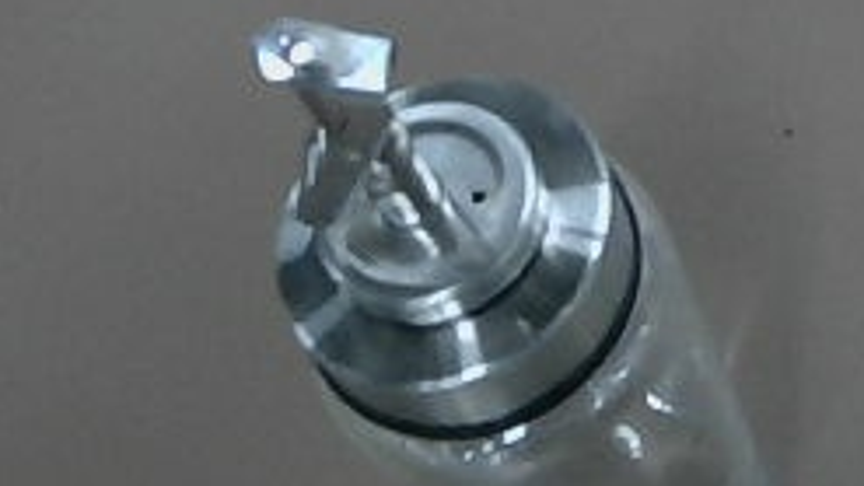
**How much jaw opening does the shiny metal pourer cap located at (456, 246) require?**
Close to 5.0 centimetres.

